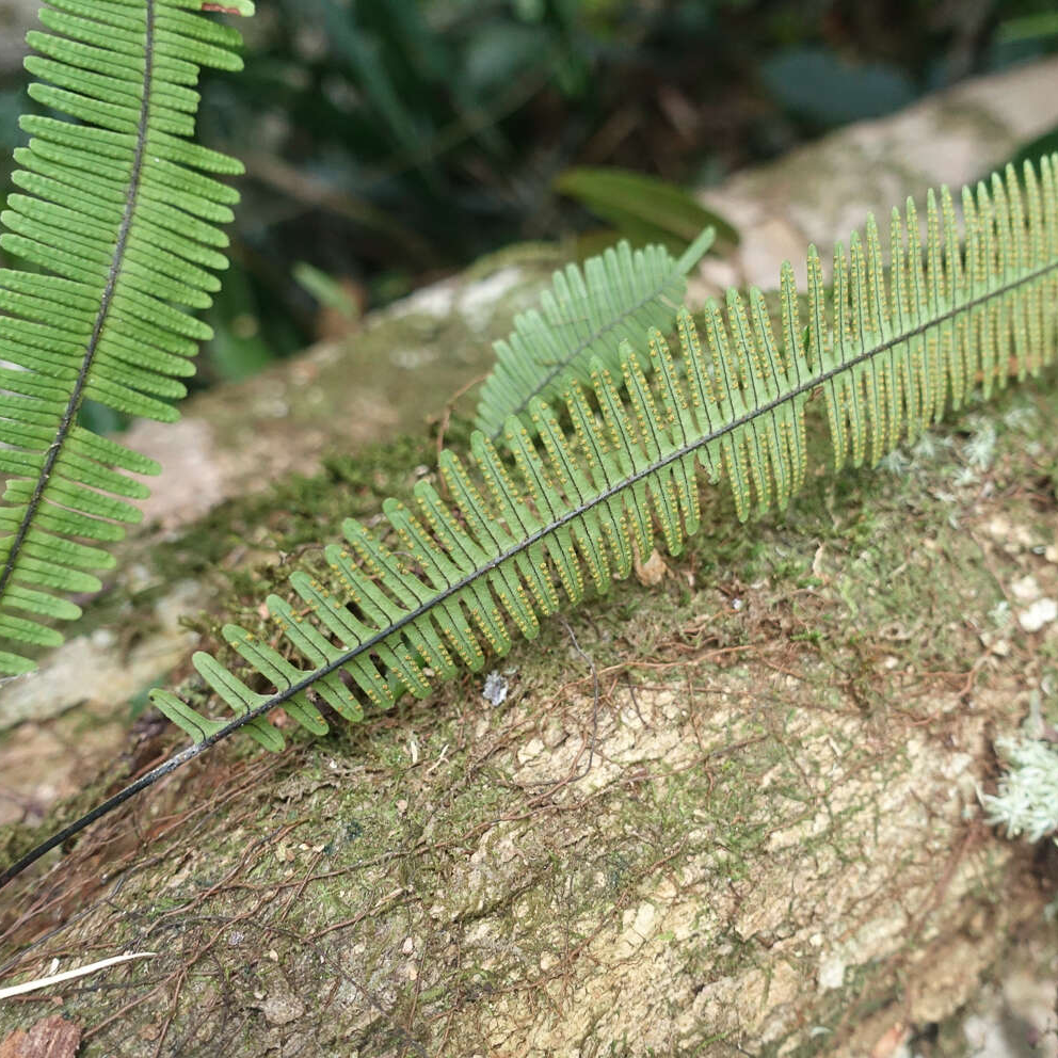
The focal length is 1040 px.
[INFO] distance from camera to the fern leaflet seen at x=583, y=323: 7 in
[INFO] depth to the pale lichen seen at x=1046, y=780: 7 in
